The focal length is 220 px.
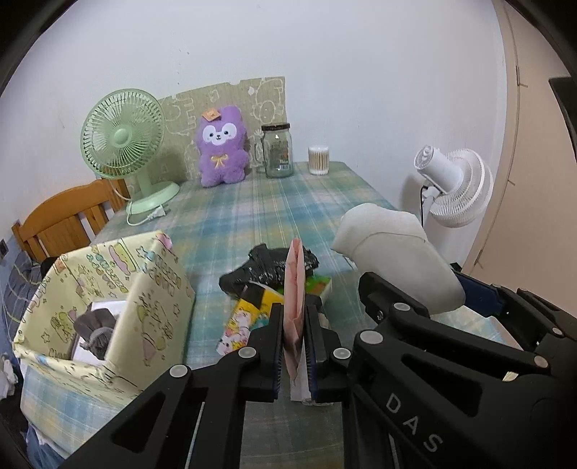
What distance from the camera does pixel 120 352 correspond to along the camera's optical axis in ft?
0.317

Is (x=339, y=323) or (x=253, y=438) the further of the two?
(x=339, y=323)

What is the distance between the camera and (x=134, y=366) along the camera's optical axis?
0.105m

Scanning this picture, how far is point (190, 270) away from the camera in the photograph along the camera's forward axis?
291mm

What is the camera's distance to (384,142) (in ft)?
2.073

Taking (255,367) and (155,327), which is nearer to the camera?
(255,367)

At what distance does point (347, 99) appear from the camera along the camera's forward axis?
53.5cm

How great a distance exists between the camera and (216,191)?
51.4cm

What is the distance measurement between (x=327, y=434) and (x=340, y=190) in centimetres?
44.7

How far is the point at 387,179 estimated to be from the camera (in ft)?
2.357

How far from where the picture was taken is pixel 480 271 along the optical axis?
0.921 metres

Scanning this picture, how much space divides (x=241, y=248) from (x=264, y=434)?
0.251 metres

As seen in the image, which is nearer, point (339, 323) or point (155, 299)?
point (155, 299)

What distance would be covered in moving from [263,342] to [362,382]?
0.132ft

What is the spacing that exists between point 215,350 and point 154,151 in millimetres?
465

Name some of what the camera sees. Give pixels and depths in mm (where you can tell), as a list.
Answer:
- towel (393, 253): 126 mm
- grey pouch (96, 330)
- green packet (319, 283): 221 mm
- yellow printed fabric box (119, 285): 212 mm
- yellow packet (249, 318): 176 mm
- green desk fan (123, 137): 322 mm

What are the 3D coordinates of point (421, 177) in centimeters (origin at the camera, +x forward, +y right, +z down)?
(72.7, 51.3, -29.2)

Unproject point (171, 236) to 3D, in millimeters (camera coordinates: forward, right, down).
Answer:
(366, -220, -28)
